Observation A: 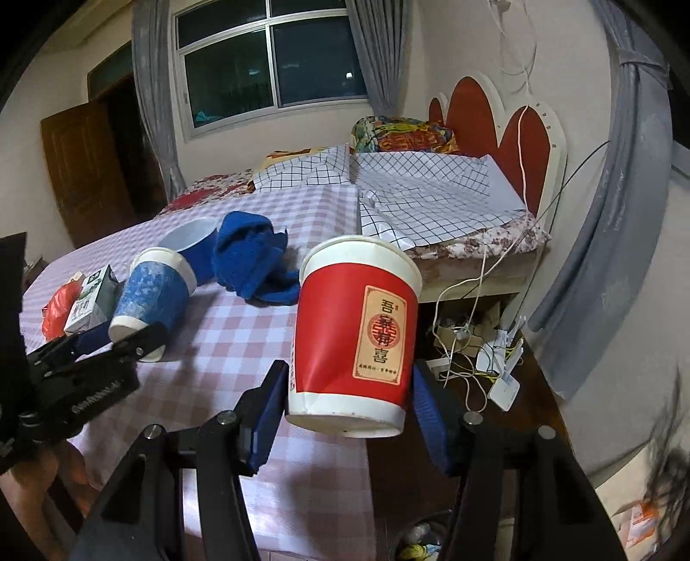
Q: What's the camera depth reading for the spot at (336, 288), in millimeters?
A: 109
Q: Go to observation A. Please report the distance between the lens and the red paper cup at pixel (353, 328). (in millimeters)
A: 101
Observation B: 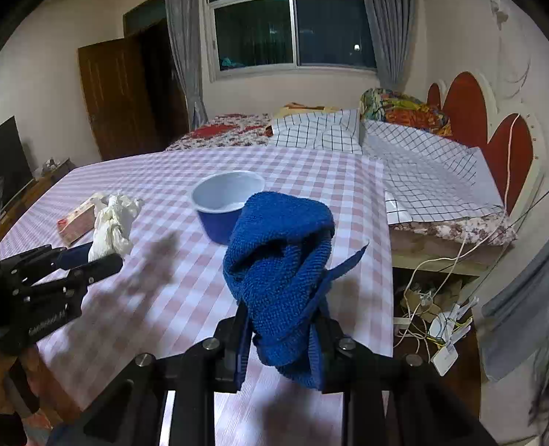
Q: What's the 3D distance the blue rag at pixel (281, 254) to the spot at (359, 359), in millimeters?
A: 59
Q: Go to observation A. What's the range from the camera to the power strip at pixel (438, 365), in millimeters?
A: 953
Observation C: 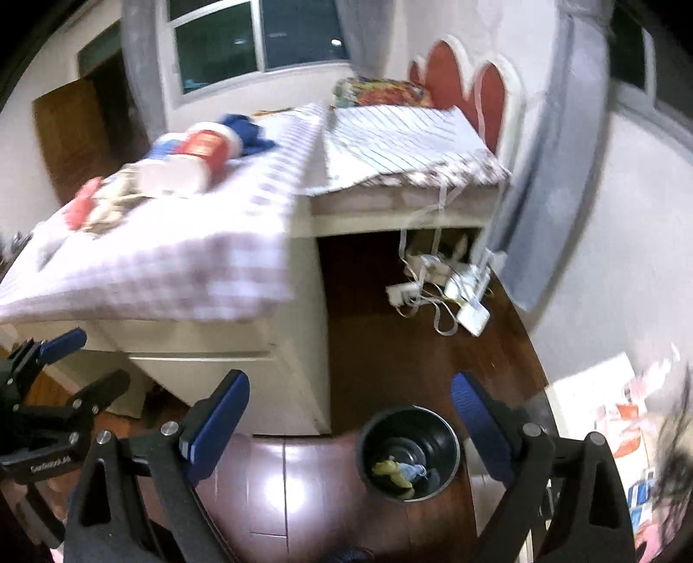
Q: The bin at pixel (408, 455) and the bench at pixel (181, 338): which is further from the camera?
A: bin
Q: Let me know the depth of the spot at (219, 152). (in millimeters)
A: 233
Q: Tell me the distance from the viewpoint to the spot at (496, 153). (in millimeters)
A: 807
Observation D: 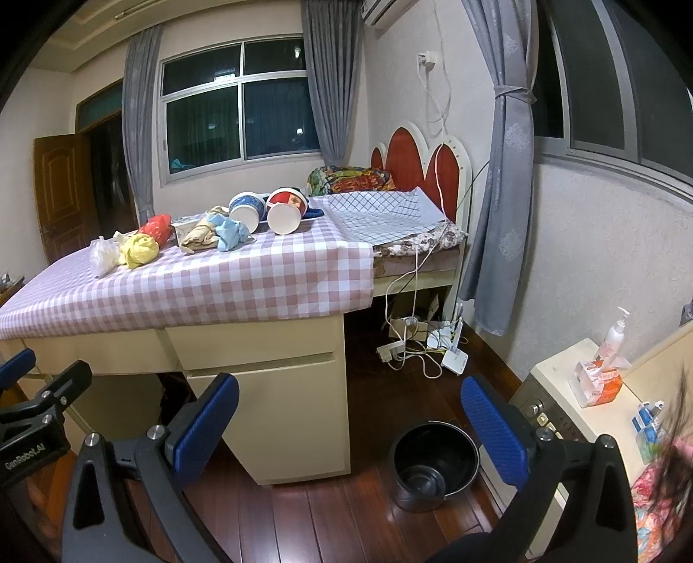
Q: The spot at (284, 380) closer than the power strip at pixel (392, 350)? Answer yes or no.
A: yes
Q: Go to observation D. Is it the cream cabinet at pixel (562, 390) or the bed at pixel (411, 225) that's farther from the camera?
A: bed
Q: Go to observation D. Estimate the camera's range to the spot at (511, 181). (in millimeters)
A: 676
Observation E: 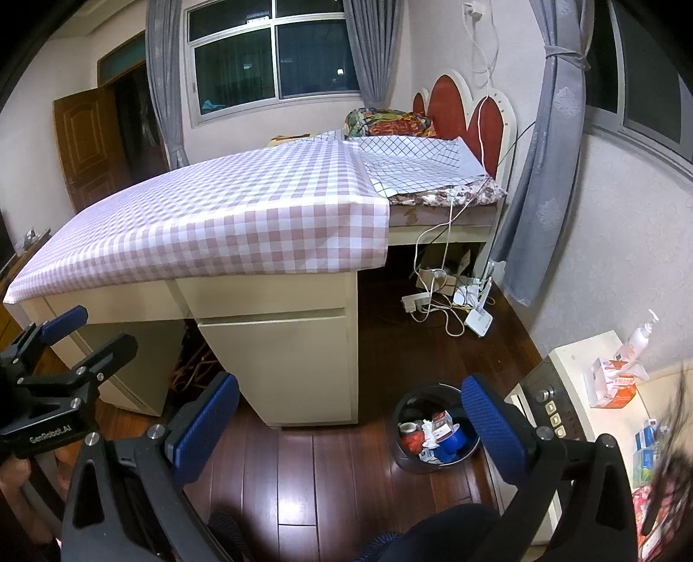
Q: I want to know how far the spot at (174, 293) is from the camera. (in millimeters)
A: 376
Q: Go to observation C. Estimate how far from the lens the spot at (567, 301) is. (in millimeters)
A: 634
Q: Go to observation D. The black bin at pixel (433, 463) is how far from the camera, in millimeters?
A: 714
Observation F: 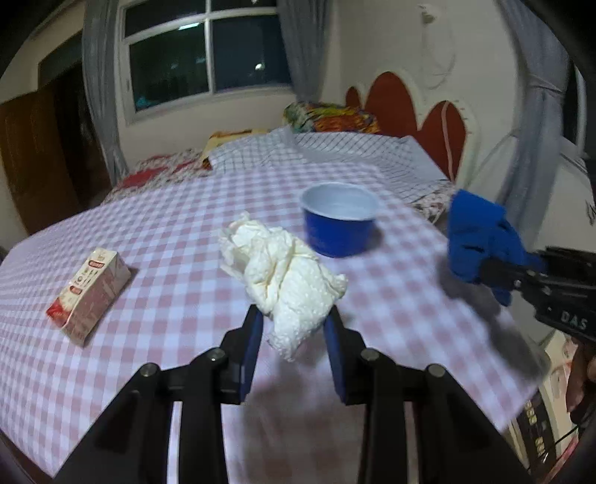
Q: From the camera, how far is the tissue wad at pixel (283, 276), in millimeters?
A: 118
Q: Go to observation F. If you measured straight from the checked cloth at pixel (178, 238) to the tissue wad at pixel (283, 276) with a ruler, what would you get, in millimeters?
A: 204
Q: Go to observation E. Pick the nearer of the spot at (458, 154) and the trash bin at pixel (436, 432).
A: trash bin at pixel (436, 432)
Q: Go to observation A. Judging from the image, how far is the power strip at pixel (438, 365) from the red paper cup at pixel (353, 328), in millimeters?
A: 955
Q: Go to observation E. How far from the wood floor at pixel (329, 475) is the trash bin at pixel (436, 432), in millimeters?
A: 363
